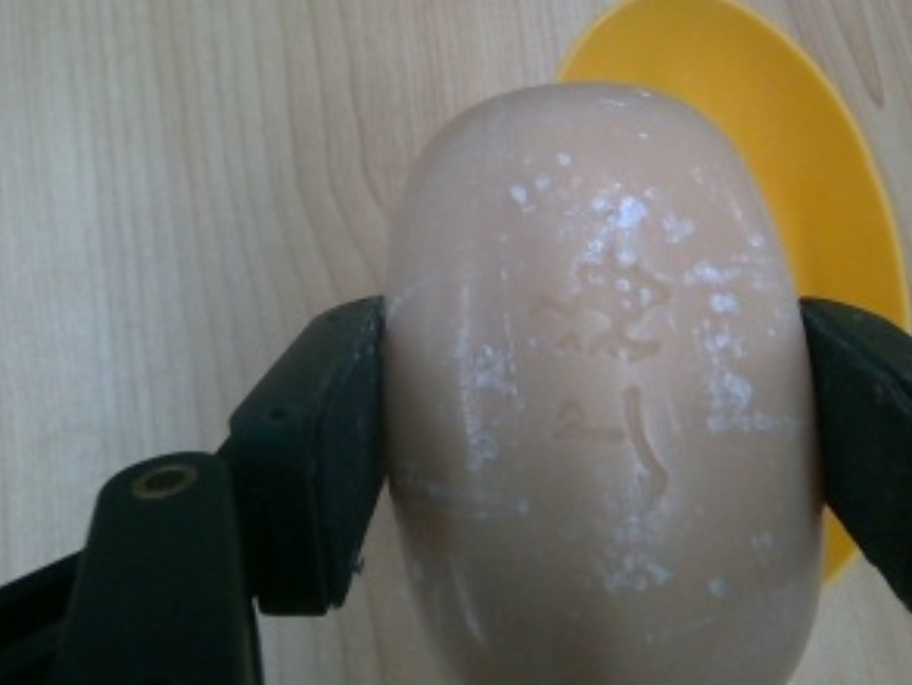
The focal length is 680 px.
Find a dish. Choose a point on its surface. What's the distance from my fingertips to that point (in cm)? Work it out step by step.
Where the fingertips would meet: at (593, 363), depth ≈ 11.2 cm
Dish: at (776, 126), depth ≈ 15.2 cm
Ahead = object depth − fingertip depth = 15.2 − 11.2 = 4.0 cm
Right of the fingertips ≈ 4.5 cm
Down from the fingertips ≈ -5.0 cm
Distance = √(ahead² + right² + down²) = √(4.0² + 4.5² + (-5.0)²) = 7.8 cm
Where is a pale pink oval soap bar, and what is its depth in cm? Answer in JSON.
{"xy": [599, 390], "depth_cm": 7.5}
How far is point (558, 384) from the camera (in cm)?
7.5
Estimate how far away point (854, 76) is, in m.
0.202
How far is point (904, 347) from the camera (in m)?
0.081
